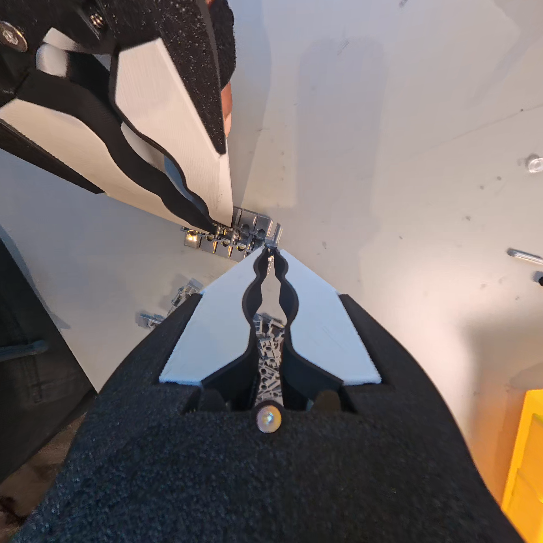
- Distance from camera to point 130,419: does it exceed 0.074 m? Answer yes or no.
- No
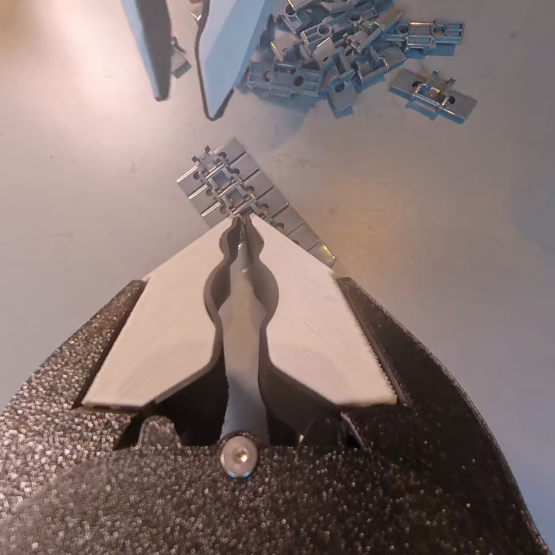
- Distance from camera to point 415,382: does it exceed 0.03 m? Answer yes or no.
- Yes
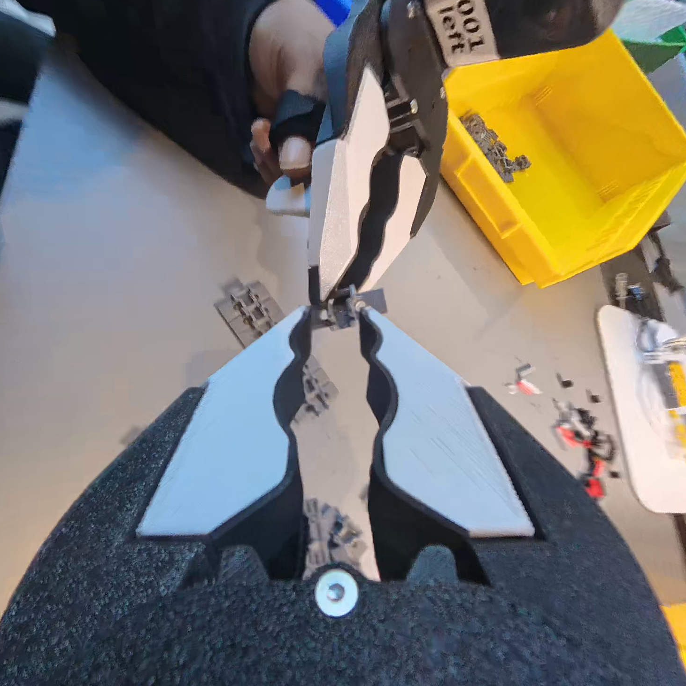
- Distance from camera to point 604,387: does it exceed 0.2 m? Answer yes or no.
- Yes
